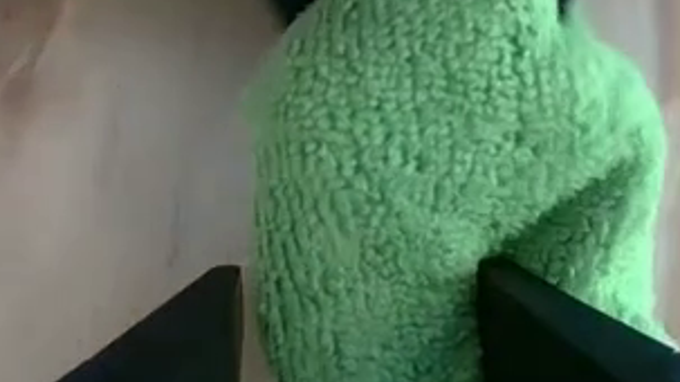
Operator: Estimate the camera's range to pixel column 162, row 347.
[a] 7.7 cm [b] 13.7 cm
Robot: a
Operator: depth of pixel column 207, row 264
[a] 19.9 cm [b] 9.9 cm
Robot: b
Operator: Can you tell how far pixel column 672, row 129 is from the camera?
[a] 10.1 cm [b] 4.9 cm
Robot: a
Operator: What is the depth value of pixel column 225, row 129?
[a] 10.1 cm [b] 6.1 cm
Robot: a
Operator: What is the distance between the camera and pixel column 530, row 120?
[a] 18.9 cm [b] 10.1 cm
Robot: b
